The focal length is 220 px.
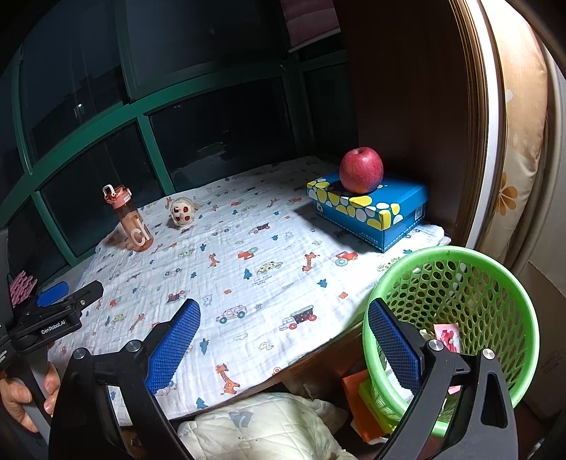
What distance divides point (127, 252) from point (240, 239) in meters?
0.434

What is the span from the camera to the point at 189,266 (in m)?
0.473

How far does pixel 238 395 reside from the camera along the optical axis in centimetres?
22.7

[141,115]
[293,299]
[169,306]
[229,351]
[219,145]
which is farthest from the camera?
[219,145]

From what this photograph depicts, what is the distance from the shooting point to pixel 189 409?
0.208 metres

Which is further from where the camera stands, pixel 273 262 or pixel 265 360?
pixel 273 262

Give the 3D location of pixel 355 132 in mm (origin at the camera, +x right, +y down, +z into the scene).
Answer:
(251, -373, 652)

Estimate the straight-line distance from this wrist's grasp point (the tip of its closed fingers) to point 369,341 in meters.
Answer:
0.130

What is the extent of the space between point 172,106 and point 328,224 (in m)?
0.707

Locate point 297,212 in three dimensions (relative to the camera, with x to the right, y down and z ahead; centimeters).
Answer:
(3.9, -7.2, 55.5)

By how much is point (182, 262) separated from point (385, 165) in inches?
21.14

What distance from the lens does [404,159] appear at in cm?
39.0

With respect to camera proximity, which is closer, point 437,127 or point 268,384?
point 268,384

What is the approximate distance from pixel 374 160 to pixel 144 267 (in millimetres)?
610

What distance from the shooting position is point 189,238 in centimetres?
56.7

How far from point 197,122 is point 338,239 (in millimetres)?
680

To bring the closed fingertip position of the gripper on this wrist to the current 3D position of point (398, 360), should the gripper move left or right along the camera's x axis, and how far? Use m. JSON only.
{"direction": "right", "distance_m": 0.047}

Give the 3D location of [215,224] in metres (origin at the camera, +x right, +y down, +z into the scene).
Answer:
(-0.192, -0.048, 0.609)

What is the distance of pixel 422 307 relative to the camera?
0.323m

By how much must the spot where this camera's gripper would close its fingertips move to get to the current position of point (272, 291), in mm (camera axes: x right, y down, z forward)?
(-17, 49, 234)

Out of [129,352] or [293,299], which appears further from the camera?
[293,299]

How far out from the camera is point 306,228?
49.0cm

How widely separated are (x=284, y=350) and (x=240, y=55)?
93.1 centimetres

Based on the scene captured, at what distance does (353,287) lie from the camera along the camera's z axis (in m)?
0.320

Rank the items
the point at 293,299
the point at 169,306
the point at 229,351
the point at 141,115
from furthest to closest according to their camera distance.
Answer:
the point at 141,115, the point at 169,306, the point at 293,299, the point at 229,351

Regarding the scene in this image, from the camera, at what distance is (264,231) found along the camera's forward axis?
0.521 metres

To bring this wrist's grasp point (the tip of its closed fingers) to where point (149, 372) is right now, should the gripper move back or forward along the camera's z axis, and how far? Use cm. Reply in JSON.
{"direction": "back", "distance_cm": 7.1}
